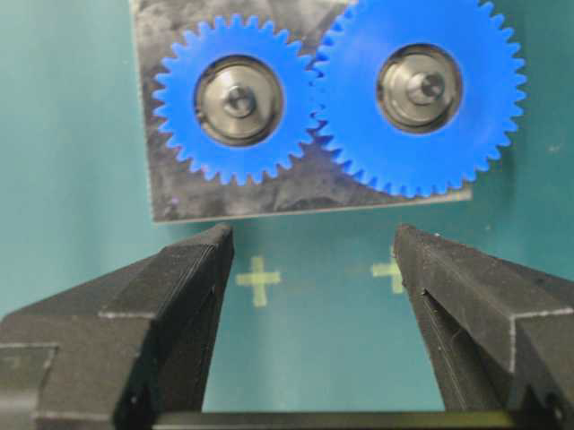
Depth estimate for the spot at pixel (68, 133), please.
Answer:
0.28 m
Depth estimate for the spot at pixel (82, 87), please.
Answer:
0.28 m
Depth estimate for the spot at pixel (378, 88), please.
Answer:
0.23 m
